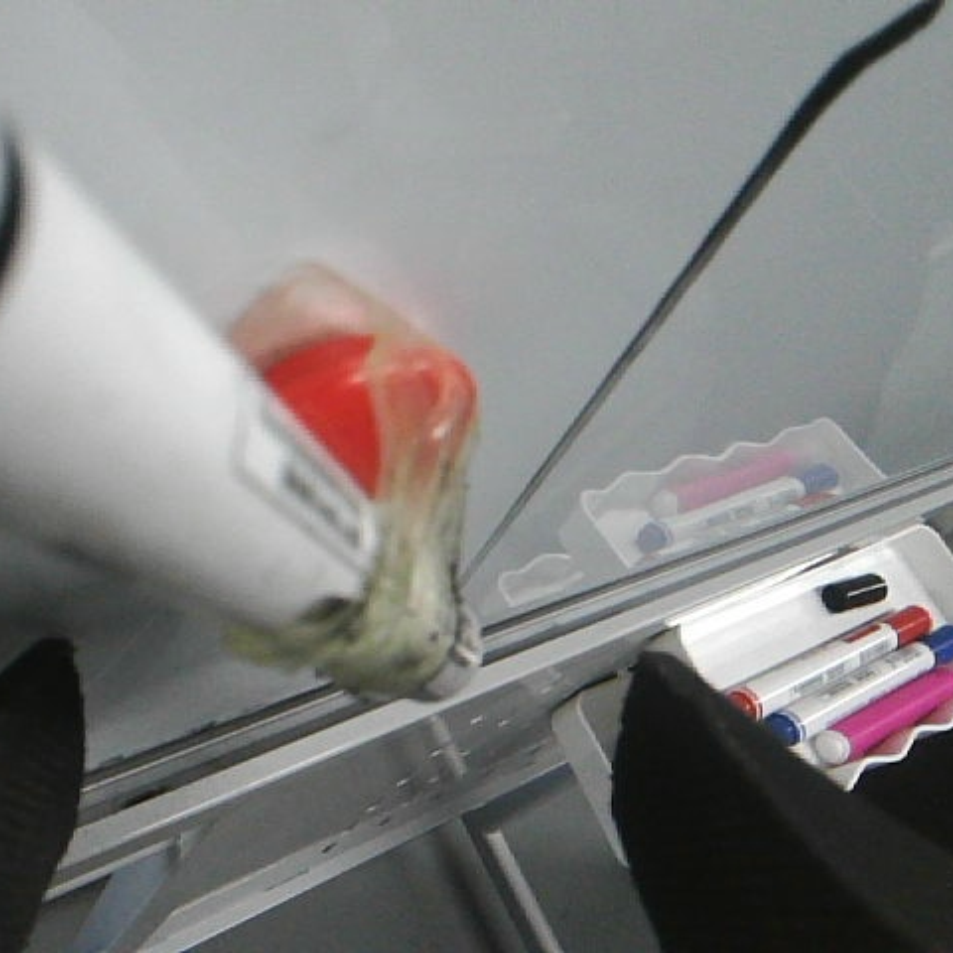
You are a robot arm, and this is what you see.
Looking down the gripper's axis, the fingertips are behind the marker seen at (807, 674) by 28.8 centimetres.
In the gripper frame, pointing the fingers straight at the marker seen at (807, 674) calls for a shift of 21.0 centimetres right and 19.0 centimetres down.
